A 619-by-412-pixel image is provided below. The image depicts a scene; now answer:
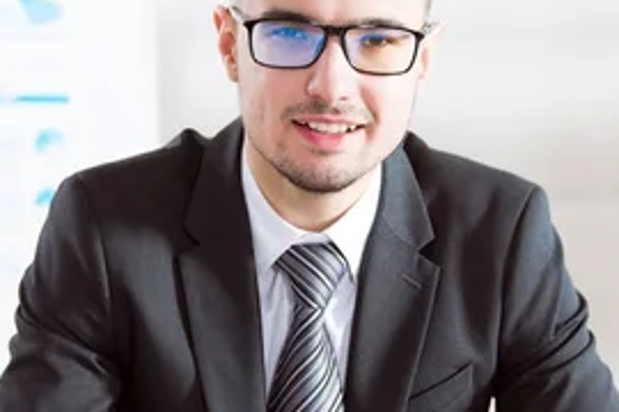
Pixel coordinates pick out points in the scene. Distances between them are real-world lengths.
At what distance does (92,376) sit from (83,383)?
0.02 meters

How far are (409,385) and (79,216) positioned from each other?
37 centimetres

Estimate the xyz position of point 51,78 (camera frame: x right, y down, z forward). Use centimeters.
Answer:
(-40, -20, 304)

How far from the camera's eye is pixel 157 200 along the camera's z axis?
2002mm

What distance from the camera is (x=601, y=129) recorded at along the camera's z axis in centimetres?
343

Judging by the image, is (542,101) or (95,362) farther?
(542,101)

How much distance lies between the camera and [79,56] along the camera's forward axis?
10.0ft

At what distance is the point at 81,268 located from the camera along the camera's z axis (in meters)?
1.94

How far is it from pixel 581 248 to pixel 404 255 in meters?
1.50

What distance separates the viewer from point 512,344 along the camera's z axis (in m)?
1.99

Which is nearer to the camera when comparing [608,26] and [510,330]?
[510,330]

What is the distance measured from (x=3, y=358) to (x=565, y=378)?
130 centimetres

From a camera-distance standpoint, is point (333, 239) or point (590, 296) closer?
point (333, 239)

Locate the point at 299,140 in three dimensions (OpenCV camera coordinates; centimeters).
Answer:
(-1, -6, 189)

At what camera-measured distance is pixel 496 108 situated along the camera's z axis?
340cm

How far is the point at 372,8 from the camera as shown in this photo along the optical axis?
73.6 inches

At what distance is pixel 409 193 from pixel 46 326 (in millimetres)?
401

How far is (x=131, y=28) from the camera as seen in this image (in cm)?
307

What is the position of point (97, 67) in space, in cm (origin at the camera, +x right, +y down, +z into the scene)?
(-33, -22, 305)

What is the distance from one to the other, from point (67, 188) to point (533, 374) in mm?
513

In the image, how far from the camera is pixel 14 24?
304cm
